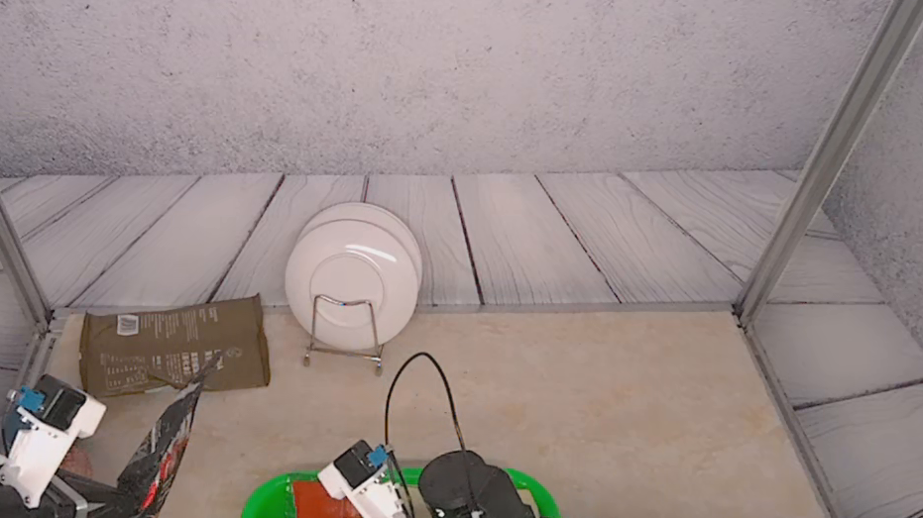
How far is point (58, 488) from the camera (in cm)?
56.3
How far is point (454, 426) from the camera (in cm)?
53.6
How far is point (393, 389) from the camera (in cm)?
63.8
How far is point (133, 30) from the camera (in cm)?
92.2
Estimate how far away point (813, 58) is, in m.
0.954
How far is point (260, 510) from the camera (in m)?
0.892
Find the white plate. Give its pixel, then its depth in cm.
(355, 271), 108.3 cm
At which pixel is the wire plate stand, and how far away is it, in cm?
(375, 352), 114.2 cm
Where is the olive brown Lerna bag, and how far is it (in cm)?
(175, 346), 117.0 cm
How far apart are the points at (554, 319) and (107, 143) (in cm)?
73.0
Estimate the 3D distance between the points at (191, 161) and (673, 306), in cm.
82.2
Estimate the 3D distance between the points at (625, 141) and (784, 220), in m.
0.298
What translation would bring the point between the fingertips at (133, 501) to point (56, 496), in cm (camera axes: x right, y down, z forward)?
-2.8, -2.1, -9.7
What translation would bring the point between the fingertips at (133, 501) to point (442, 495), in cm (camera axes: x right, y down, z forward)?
25.7, -1.9, -7.7
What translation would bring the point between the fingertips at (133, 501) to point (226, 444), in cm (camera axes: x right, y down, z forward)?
0.8, -0.5, 42.5
